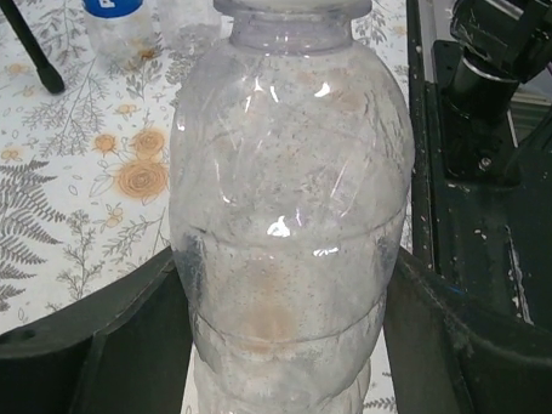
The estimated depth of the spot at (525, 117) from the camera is 47.9 centimetres.
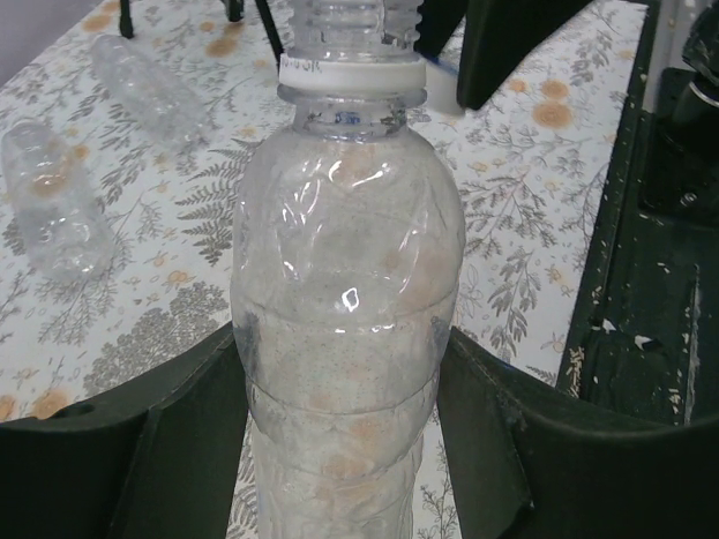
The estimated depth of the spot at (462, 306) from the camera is 37.0 centimetres.
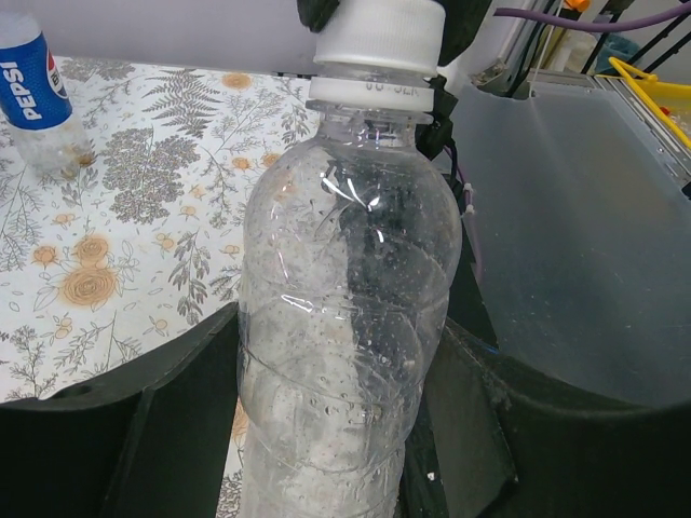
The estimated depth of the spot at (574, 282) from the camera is 47.2 centimetres.
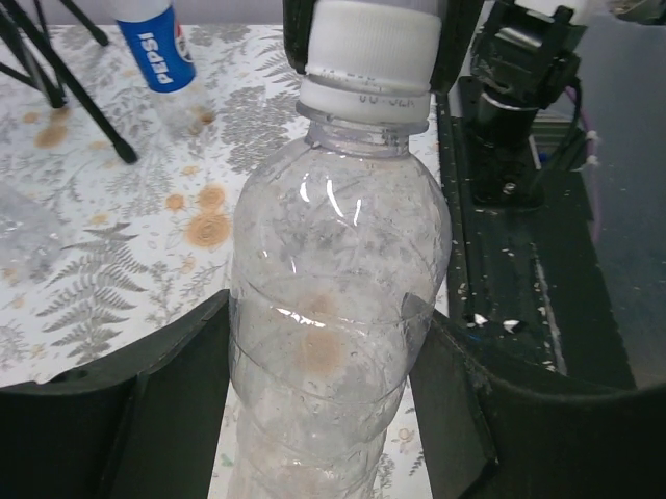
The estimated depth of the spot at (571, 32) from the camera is 31.8 centimetres.
